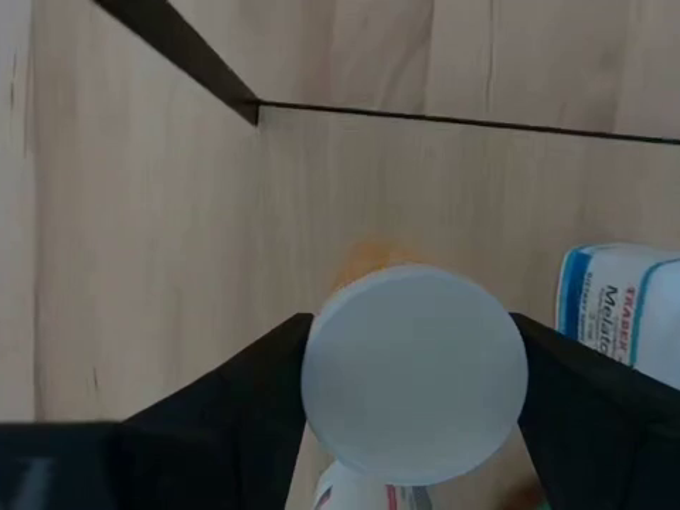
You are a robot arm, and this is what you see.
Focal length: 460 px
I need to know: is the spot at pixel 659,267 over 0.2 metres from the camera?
no
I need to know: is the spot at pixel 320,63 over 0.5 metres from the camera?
no
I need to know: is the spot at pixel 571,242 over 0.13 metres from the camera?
yes
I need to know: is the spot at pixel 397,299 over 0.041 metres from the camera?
yes
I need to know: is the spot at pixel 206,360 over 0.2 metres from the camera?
yes
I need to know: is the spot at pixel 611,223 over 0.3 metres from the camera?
no
